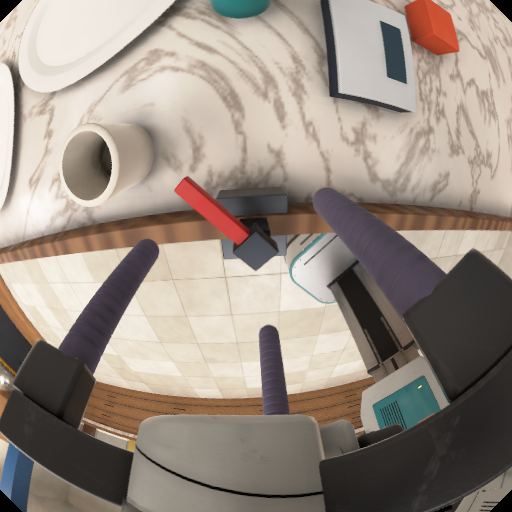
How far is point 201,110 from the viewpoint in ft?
0.733

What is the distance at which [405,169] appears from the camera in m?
0.271

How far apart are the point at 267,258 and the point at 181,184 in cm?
11.6

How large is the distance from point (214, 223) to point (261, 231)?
5.0cm

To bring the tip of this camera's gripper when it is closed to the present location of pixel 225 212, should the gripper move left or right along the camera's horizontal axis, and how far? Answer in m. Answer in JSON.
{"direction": "left", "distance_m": 0.023}

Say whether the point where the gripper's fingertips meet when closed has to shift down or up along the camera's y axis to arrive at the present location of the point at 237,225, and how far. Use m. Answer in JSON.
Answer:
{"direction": "up", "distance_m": 0.037}

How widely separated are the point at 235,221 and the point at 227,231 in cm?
1.3

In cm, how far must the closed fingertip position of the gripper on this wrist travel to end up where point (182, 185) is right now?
10.4

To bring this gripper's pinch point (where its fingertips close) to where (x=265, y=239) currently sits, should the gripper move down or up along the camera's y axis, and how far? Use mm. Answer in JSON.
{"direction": "up", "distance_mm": 23}

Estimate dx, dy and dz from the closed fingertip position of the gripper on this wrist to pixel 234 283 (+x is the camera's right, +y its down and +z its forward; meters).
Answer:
(-0.150, 0.194, 1.368)

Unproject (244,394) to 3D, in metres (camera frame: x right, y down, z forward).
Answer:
(-0.172, 2.075, 2.654)

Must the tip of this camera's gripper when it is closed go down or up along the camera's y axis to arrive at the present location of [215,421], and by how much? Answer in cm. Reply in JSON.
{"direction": "down", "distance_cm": 2.6}

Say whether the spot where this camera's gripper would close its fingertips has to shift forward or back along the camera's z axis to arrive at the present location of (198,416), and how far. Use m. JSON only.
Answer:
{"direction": "back", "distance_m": 0.108}

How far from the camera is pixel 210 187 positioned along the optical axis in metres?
0.282

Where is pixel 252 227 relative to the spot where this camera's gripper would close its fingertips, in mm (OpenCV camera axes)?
(3, -37, 79)

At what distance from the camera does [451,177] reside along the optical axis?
0.272 m

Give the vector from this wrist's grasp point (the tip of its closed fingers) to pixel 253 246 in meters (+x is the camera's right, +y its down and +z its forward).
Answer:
(0.004, -0.016, 0.074)

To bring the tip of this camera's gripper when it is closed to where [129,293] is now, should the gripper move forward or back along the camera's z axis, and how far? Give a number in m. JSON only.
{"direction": "back", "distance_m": 0.054}

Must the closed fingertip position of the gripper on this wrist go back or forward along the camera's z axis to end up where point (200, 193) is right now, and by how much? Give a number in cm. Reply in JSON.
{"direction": "forward", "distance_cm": 4.6}

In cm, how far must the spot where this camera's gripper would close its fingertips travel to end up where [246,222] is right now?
11.5
